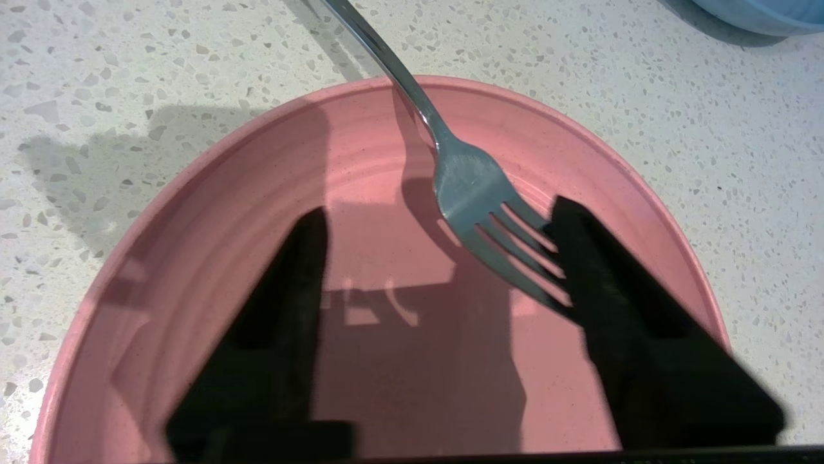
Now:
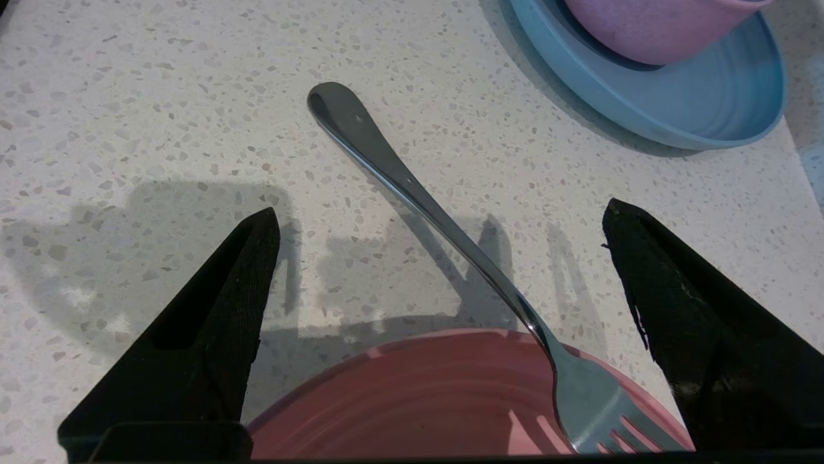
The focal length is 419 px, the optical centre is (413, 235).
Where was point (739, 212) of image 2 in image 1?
[785, 112]
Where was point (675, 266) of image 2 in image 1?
on the gripper
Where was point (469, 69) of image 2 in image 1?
out of view
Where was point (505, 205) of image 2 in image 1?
[556, 39]
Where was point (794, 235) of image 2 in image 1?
out of view
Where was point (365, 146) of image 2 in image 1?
out of view
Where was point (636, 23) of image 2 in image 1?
out of view
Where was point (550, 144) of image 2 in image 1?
out of view
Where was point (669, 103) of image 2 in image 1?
out of view
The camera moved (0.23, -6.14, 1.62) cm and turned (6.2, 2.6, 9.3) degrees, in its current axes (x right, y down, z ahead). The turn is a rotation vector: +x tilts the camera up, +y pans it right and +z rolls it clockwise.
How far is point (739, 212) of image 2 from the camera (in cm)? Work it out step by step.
In image 1: (785, 112)
Lens distortion: small
With the camera's turn undone = (785, 112) rotated by (-6.2, -2.6, -9.3) degrees = (722, 111)
Parallax in y = 111 - 212 = -101 px
Pixels from centre = 111 - 235 = -124 px
Depth = (focal length × move down - pixels from centre × move ahead) / parallax = (419 × (-6.14) - (-124) × 1.62) / (-101) = (-2572.66 - (-200.88)) / (-101) = -2371.78 / (-101) = 23.5 cm
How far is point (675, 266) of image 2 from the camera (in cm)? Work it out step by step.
In image 1: it moves with the camera, so can't triangulate
Depth ≈ 8.8 cm
